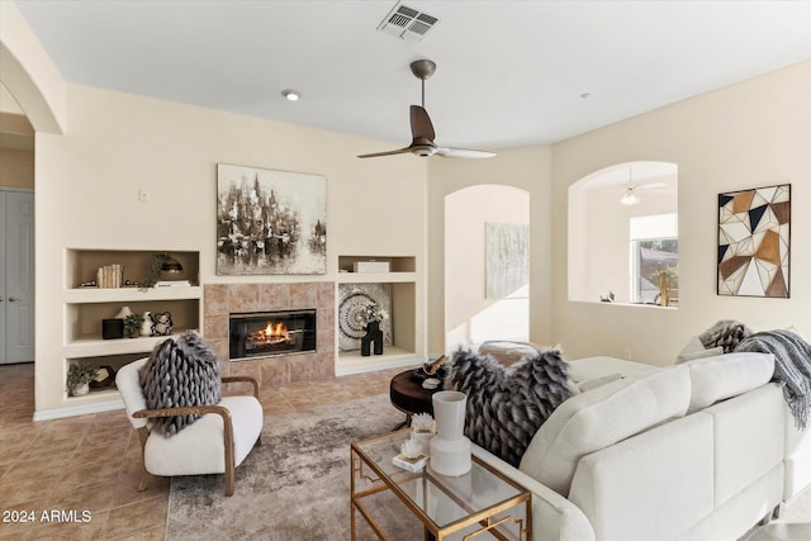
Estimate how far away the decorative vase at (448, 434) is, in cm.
152.5
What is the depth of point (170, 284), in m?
4.10
